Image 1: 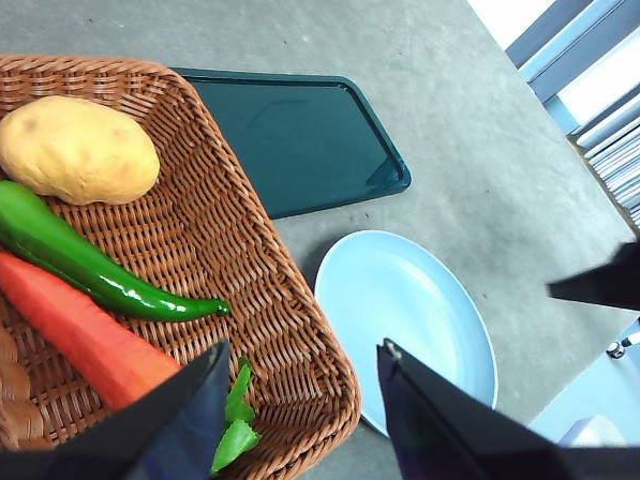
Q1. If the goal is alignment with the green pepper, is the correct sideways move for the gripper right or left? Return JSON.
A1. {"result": "left"}

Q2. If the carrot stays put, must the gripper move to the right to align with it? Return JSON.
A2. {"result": false}

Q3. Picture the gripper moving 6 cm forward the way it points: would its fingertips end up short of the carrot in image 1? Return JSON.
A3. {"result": true}

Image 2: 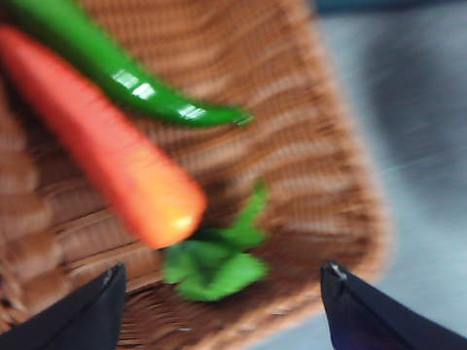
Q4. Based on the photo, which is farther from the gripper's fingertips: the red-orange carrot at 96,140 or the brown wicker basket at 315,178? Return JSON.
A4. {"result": "brown wicker basket"}

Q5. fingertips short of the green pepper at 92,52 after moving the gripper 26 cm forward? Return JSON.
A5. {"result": false}

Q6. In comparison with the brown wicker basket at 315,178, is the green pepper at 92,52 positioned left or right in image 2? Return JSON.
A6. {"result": "left"}

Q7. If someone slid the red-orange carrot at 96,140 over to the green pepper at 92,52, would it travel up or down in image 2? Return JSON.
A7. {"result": "up"}

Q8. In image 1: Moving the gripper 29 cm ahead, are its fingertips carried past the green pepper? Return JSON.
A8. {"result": true}

